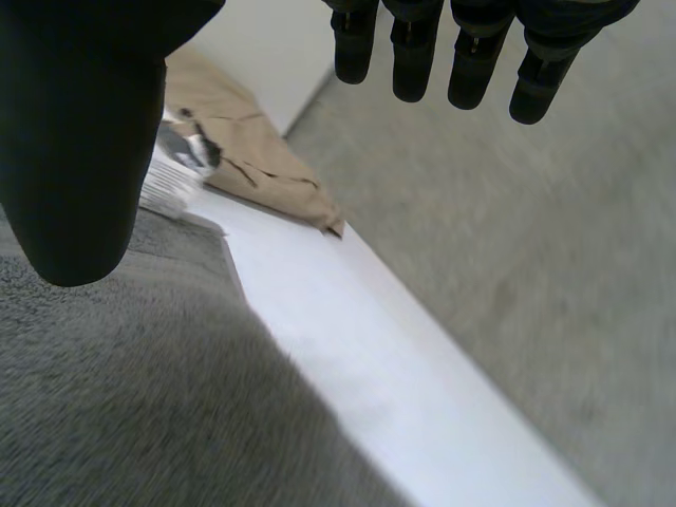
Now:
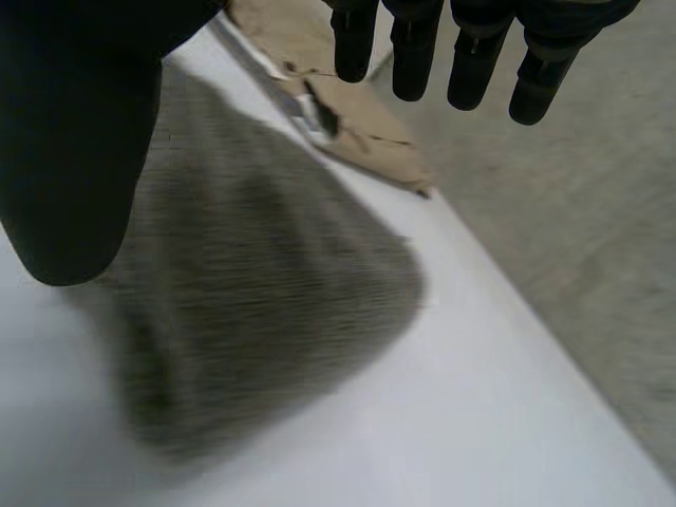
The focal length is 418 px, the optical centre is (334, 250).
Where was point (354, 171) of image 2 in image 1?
[245, 206]
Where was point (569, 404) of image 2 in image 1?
[486, 432]
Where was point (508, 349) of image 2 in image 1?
[413, 376]
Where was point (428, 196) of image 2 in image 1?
[339, 235]
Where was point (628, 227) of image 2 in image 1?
[532, 249]
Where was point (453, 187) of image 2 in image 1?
[370, 227]
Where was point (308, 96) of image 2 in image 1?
[198, 136]
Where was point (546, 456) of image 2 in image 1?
[442, 486]
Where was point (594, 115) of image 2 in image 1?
[488, 148]
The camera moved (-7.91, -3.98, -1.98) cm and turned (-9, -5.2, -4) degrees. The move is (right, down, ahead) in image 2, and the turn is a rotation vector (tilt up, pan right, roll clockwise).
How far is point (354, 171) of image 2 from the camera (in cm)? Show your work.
Same point in image 1: (245, 206)
Lens distortion: small
Without the rotation = (245, 206) rotated by (9, 5.2, 4) degrees = (288, 134)
Disparity in x = 288 - 354 = -66 px
Pixels from centre = 288 - 334 = -46 px
Depth = (focal length * move right - pixels from centre * move ahead) / disparity = (418 * (-7.91) - (-46) * (-1.98)) / (-66) = (-3306.38 - 91.08) / (-66) = -3397.46 / (-66) = 51.5 cm
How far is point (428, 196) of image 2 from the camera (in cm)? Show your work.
Same point in image 1: (339, 235)
Lens distortion: small
Without the rotation = (339, 235) rotated by (9, 5.2, 4) degrees = (381, 170)
Disparity in x = 381 - 428 = -47 px
Pixels from centre = 381 - 334 = 47 px
Depth = (focal length * move right - pixels from centre * move ahead) / disparity = (418 * (-7.91) - 47 * (-1.98)) / (-47) = (-3306.38 - (-93.06)) / (-47) = -3213.32 / (-47) = 68.4 cm
